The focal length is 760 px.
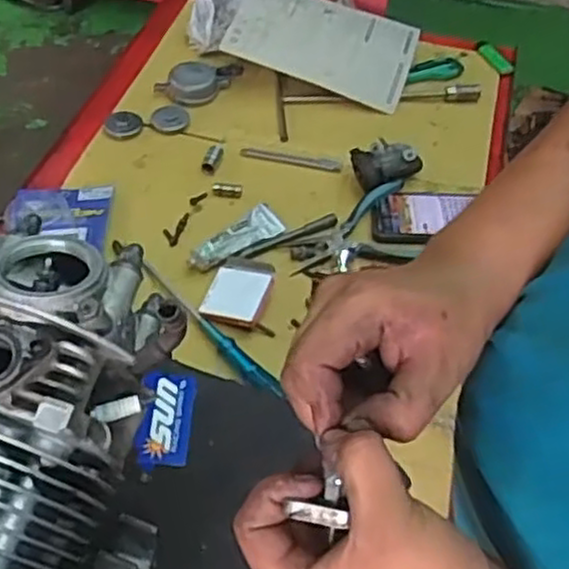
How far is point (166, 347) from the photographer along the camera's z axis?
16.32 inches

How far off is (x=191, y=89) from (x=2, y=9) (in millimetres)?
1689

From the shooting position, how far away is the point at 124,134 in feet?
3.385

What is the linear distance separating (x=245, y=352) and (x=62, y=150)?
411mm

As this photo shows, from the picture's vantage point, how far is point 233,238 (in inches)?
35.24

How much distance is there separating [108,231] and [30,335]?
22.63 inches

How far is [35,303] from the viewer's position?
355 mm

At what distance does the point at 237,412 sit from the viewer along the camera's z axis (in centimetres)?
59.2

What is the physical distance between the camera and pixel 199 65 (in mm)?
1100

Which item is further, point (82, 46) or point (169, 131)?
point (82, 46)

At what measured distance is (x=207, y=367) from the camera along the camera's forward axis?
0.808 metres

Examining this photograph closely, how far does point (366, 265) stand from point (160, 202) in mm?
274

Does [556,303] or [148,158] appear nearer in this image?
[556,303]

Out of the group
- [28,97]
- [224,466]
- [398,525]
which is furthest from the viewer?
[28,97]

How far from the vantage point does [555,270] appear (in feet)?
1.258

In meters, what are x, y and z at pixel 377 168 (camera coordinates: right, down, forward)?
(0.118, -0.149, 0.972)

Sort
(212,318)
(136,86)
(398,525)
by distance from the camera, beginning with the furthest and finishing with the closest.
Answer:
(136,86) > (212,318) > (398,525)

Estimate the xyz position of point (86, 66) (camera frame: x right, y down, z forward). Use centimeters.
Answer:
(-63.0, -69.3, 233.2)

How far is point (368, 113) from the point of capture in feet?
3.620

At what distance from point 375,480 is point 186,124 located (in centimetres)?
81.1

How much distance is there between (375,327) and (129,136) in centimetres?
74.8

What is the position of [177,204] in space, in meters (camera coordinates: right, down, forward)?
(-0.138, -0.103, 0.957)

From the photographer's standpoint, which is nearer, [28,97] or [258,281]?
[258,281]
